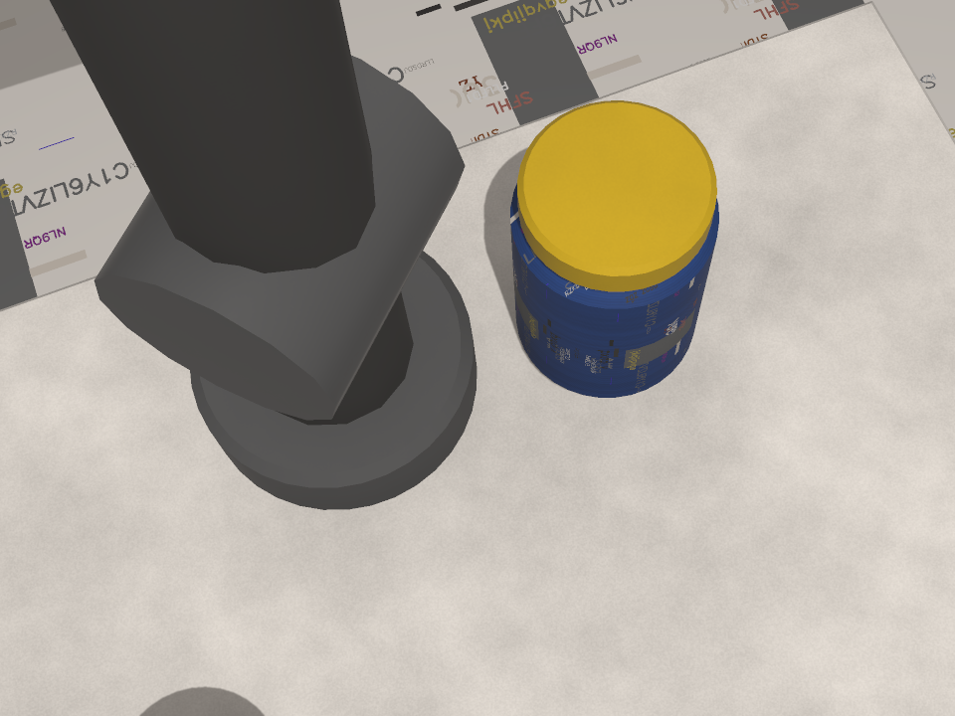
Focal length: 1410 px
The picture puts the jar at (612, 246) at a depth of 41.8 cm.
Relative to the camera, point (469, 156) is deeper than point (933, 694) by 8.4 cm.
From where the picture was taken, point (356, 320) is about 38.2 cm away.
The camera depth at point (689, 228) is 41.9 cm.
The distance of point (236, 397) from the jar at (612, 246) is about 14.5 cm.
